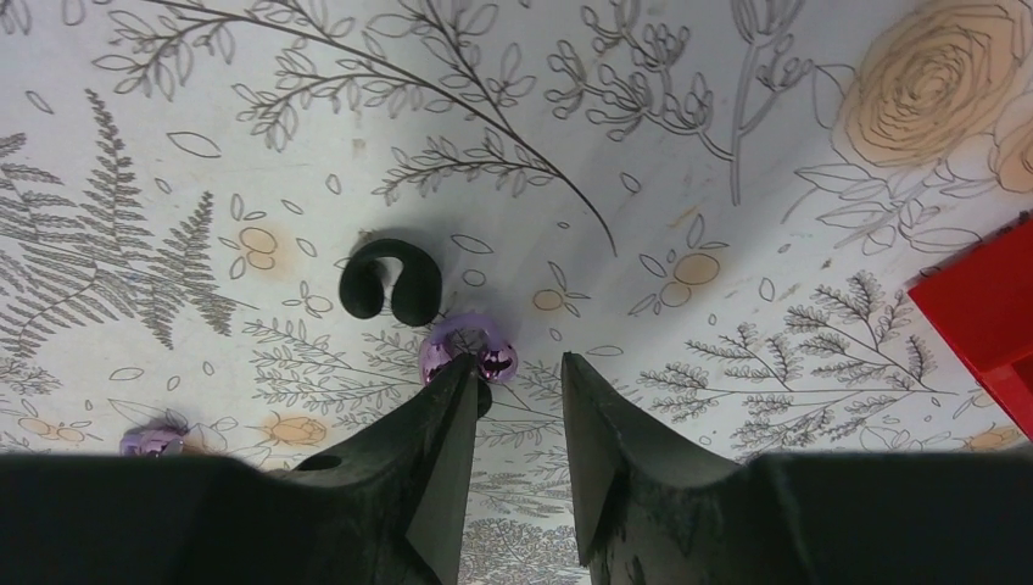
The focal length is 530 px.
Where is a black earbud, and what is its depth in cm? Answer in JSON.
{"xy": [418, 287], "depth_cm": 13.2}
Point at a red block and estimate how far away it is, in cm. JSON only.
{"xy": [973, 299], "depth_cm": 13.8}
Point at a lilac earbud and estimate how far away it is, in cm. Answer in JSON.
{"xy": [496, 358], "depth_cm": 16.2}
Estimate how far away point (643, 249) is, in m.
0.141
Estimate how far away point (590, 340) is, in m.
0.164
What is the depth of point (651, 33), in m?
0.105
